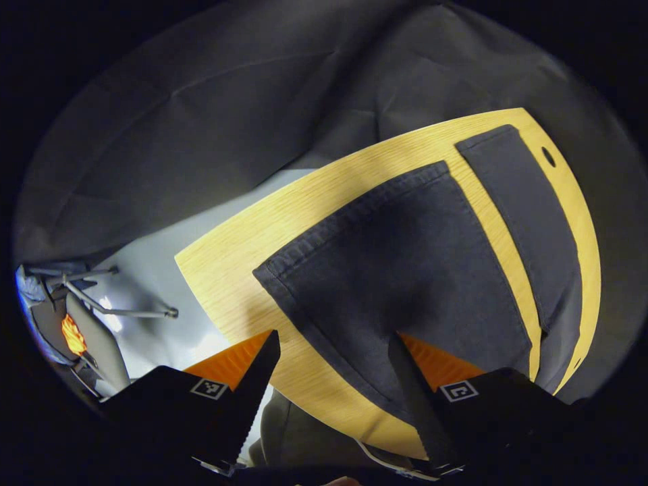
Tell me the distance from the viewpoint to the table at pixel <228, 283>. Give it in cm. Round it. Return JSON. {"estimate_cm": 18}
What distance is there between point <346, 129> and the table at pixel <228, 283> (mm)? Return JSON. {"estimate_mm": 760}
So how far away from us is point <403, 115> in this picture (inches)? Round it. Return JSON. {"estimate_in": 22}
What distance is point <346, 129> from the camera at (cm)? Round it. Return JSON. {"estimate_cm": 71}
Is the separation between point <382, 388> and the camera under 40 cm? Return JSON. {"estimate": true}
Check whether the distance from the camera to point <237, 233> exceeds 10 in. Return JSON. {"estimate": false}
